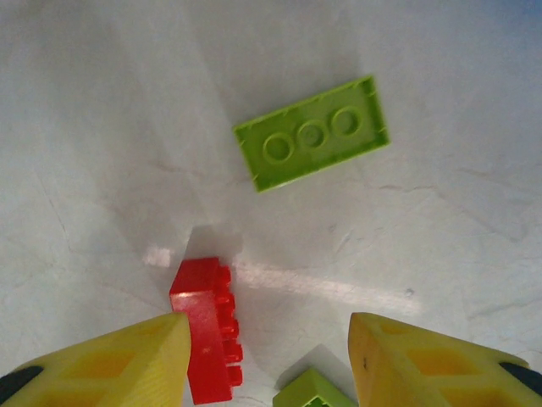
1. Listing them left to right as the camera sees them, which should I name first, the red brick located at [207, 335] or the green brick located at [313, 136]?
the red brick
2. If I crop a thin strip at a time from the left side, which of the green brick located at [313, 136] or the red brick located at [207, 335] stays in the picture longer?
the green brick
